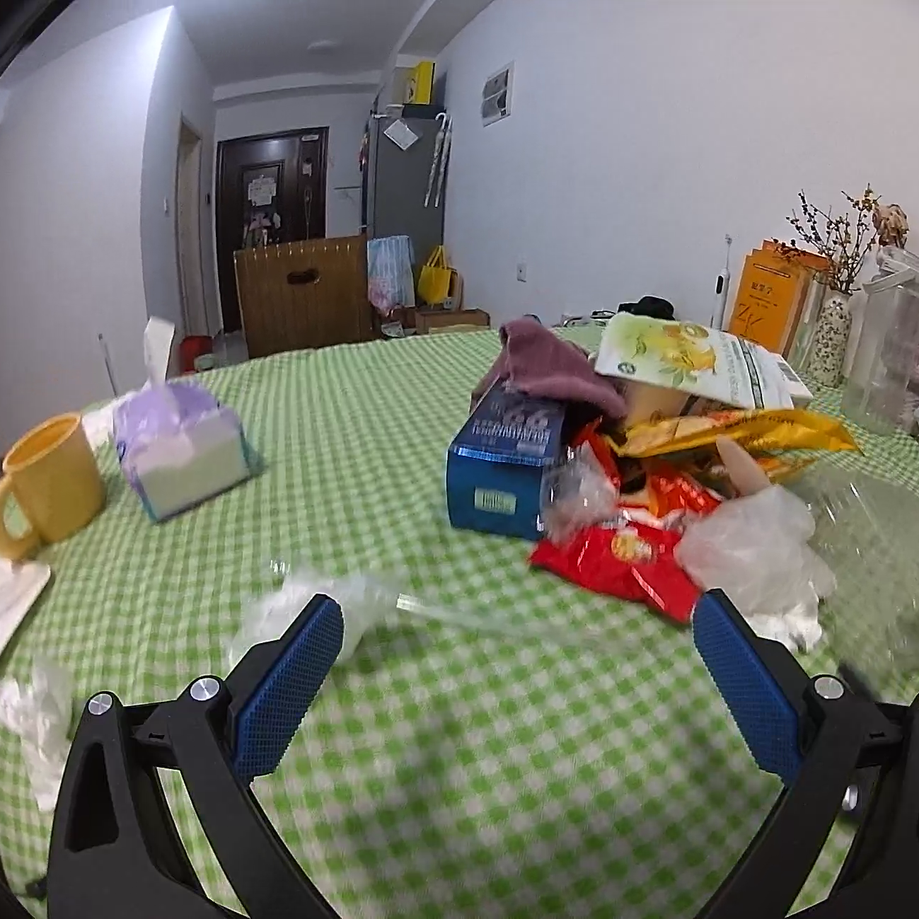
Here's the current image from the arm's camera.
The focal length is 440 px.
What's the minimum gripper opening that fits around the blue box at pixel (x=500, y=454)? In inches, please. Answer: 2.2 in
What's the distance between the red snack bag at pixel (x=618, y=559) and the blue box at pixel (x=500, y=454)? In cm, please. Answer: 8.6 cm or so.
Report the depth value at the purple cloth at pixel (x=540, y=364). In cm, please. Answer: 31.7 cm or so.
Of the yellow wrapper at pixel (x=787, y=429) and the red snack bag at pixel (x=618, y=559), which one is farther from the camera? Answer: My answer is the yellow wrapper.
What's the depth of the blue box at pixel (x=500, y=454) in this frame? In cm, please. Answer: It's about 23.9 cm away.
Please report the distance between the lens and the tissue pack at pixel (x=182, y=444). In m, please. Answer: 0.241 m.
